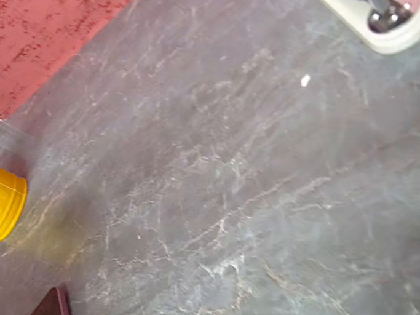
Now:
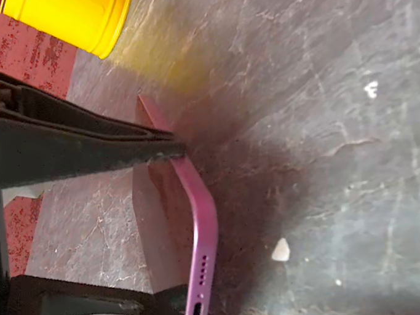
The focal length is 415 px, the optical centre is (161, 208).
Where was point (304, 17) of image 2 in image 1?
[136, 271]
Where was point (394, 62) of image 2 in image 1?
[170, 311]
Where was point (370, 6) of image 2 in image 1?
[162, 279]
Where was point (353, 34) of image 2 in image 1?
[156, 291]
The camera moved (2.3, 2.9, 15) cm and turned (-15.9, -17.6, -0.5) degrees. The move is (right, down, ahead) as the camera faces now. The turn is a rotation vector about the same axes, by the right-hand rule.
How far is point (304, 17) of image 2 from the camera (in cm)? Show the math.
Match in image 1: (136, 271)
Lens distortion: small, but non-square pixels can throw off triangulation
Depth ≈ 17.0 cm
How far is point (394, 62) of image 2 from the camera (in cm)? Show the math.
Match in image 1: (170, 311)
Lens distortion: small, but non-square pixels can throw off triangulation
Depth ≈ 12.6 cm
